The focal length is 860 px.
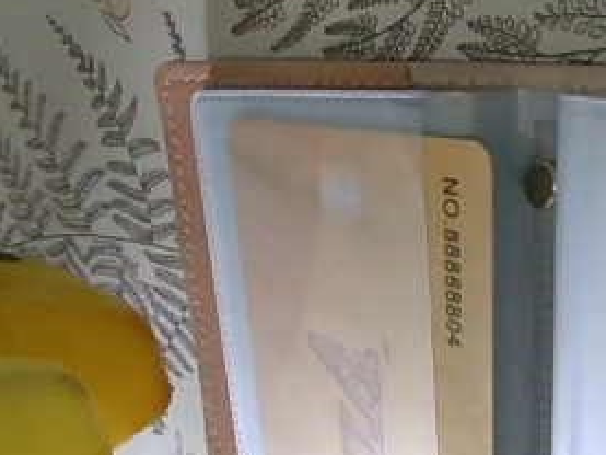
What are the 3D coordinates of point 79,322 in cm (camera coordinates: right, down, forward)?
(-3.1, 1.4, 12.2)

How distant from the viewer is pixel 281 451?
16.1cm

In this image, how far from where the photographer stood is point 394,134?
0.12 m

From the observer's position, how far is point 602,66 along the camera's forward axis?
0.11 meters

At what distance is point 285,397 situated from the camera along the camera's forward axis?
15.5 centimetres

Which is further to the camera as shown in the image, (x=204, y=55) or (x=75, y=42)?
(x=75, y=42)

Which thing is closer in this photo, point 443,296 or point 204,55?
point 443,296

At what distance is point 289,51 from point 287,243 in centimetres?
3.3

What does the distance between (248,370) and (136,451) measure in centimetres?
7.4

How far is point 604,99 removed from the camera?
0.11 m

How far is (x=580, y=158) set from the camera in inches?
4.19

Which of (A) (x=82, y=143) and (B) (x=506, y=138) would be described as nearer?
(B) (x=506, y=138)

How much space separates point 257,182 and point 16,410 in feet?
0.22

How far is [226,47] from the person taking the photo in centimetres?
15.9

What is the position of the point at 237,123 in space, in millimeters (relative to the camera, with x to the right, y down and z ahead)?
(-11, -17, 147)

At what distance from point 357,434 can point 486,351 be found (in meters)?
0.04

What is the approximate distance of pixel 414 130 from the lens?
11.8 centimetres
